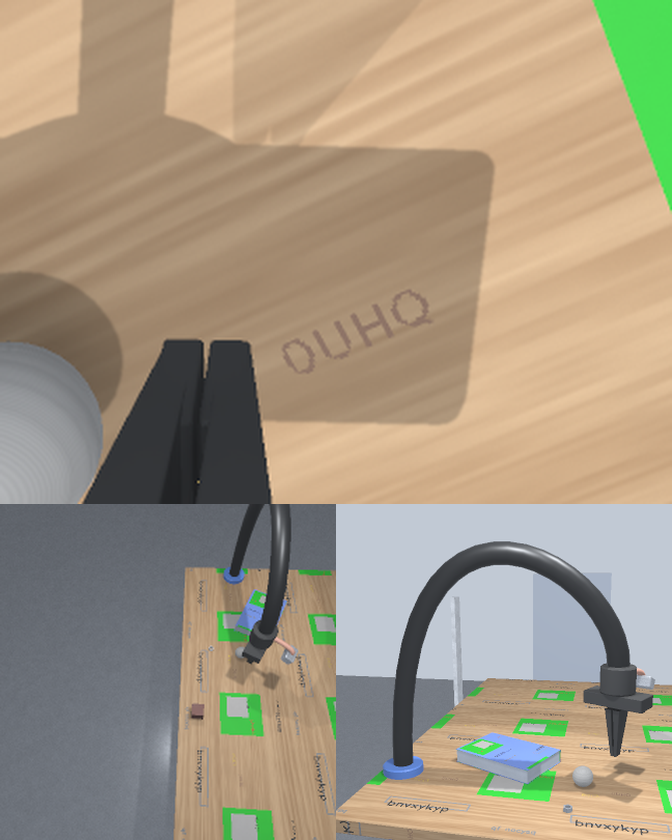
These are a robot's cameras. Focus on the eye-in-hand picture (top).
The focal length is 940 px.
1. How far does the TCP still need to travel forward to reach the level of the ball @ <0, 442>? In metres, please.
Around 0.029 m to go.
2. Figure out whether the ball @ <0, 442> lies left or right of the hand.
Left.
